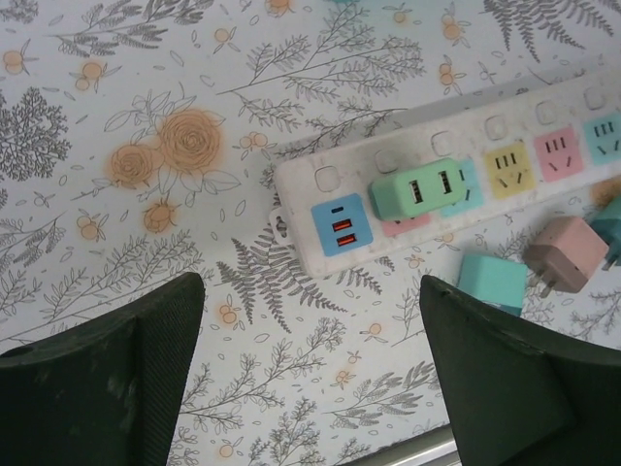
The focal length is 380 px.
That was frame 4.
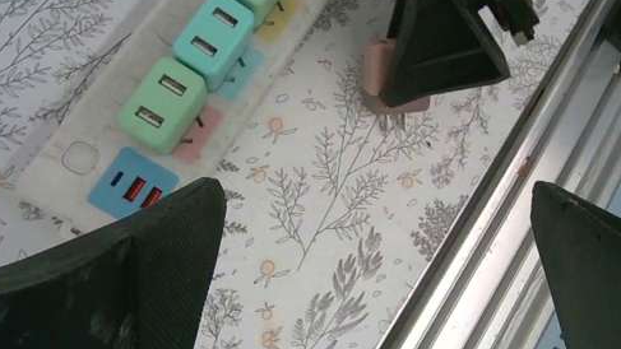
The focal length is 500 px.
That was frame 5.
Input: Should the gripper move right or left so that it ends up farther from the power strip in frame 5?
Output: right
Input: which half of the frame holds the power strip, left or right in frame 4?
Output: right
